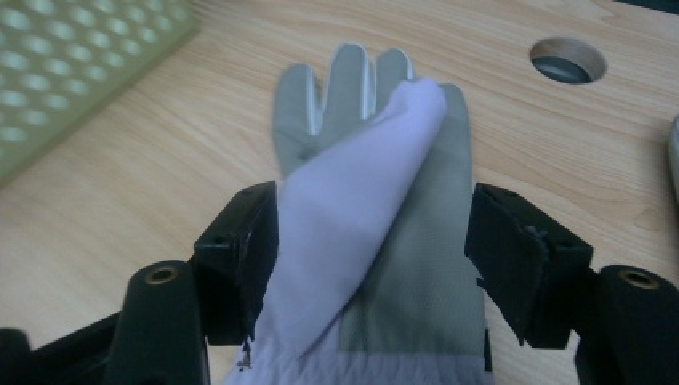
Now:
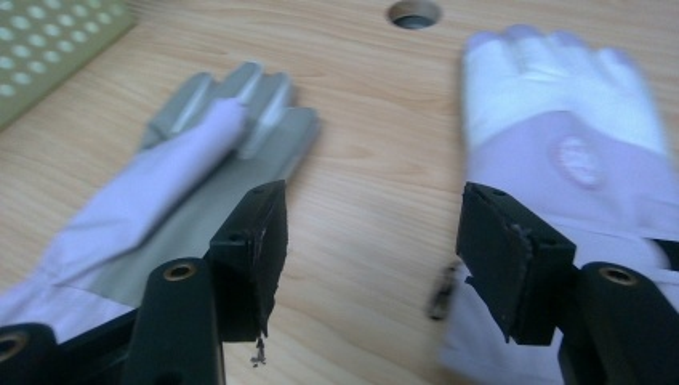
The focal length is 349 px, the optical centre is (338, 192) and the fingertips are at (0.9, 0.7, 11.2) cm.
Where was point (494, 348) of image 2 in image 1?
out of view
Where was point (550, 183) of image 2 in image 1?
out of view
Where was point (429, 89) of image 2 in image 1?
[611, 181]
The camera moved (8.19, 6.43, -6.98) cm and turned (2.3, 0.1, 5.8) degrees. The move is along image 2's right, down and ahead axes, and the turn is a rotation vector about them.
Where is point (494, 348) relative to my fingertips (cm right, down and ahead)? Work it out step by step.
In image 1: out of view, so can't triangulate
Depth ≈ 14.3 cm
Right of the camera = (x − centre x) × depth / focal length = (494 − 338) × 14.3 / 349 = 6.4 cm
Down from the camera = (y − centre y) × depth / focal length = (348 − 192) × 14.3 / 349 = 6.4 cm
Offset = (right, down, depth) − fingertips = (6.4, 6.4, 14.3) − (0.9, 0.7, 11.2) = (5.5, 5.7, 3.1) cm
Is that point where the fingertips would close? no
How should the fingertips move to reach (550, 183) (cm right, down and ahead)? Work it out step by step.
In image 1: out of view, so can't triangulate
Depth ≈ 17.1 cm
Right of the camera = (x − centre x) × depth / focal length = (550 − 338) × 17.1 / 349 = 10.4 cm
Down from the camera = (y − centre y) × depth / focal length = (183 − 192) × 17.1 / 349 = -0.4 cm
Offset = (right, down, depth) − fingertips = (10.4, -0.4, 17.1) − (0.9, 0.7, 11.2) = (9.5, -1.1, 5.9) cm
Is that point where the fingertips would close? no
